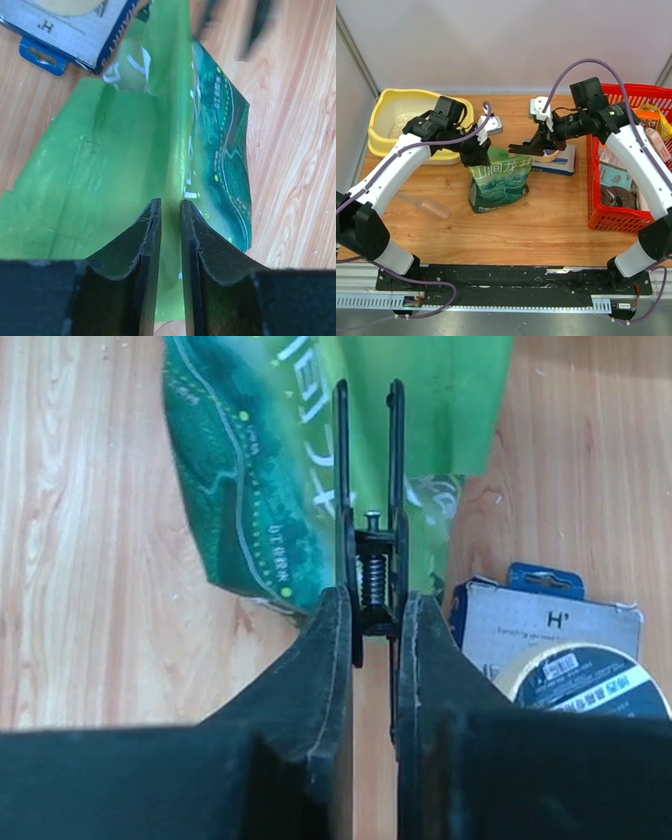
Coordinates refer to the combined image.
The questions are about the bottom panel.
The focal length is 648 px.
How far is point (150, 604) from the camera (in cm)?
40.4
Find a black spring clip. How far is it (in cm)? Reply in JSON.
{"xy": [373, 553], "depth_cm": 15.3}
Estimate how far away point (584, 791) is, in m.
0.032
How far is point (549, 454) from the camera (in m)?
0.452
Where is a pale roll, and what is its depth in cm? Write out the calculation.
Pixel: (564, 651)
Endpoints: (502, 672), (655, 683)
Apparent size = sqrt((655 - 502)**2 + (683 - 672)**2) = 153 px
Actual size ~ 8.5 cm
Distance = focal length * actual size / apparent size = 648 * 8.5 / 153 = 36.0 cm
